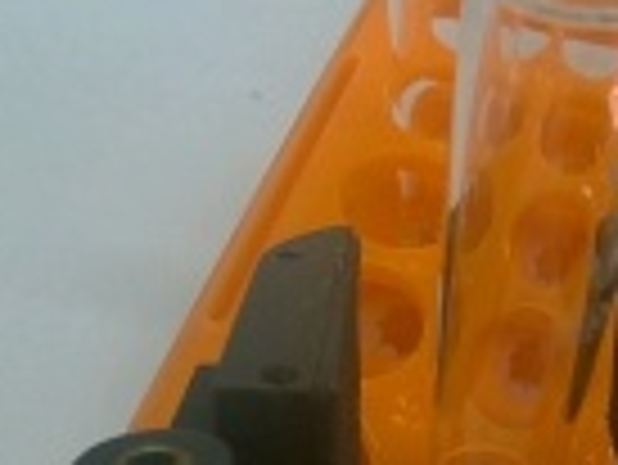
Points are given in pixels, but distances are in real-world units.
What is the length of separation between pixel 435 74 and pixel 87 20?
127 mm

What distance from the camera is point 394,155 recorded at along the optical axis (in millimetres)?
147

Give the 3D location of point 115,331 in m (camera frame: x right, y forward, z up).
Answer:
(-0.036, 0.189, -0.019)

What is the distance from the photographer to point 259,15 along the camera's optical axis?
254 millimetres

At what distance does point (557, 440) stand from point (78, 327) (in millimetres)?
127

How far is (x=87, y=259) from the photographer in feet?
0.663

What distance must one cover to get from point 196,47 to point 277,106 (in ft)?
0.099

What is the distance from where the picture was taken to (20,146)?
0.742ft

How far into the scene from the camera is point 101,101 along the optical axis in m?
0.235

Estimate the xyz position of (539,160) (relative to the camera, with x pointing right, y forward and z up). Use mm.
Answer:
(15, 61, 4)

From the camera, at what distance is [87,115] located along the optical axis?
0.761 feet

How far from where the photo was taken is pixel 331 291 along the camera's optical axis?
0.089 metres

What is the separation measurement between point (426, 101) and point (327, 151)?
0.020 meters

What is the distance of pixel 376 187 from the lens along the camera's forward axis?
0.476ft

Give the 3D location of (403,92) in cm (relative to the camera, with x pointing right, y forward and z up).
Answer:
(1.5, 15.7, 2.2)

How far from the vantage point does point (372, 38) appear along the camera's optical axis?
16.7cm

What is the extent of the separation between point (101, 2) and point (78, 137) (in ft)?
0.165

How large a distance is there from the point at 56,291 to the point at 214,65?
0.240ft
